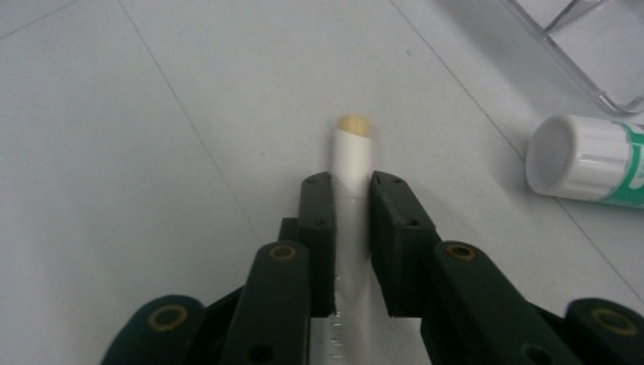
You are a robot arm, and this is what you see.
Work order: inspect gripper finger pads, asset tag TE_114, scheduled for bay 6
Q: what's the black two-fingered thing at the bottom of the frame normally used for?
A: It's a gripper, used for grasping and holding objects.
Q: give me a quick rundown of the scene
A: Black gripper fingers are on either side of a slim white pen-like object with a beige end, over a pale surface with thin lines. A white tube with a green label lies at the right edge, and part of a clear plastic container shows in the top right corner.
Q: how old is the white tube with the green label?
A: Can't tell its age from a photo.
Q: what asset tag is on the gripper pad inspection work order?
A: The asset tag is TE_114.
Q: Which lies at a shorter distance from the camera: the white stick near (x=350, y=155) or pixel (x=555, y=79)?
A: The white stick near (x=350, y=155).
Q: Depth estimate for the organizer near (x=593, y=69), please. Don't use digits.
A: Twelve centimetres.
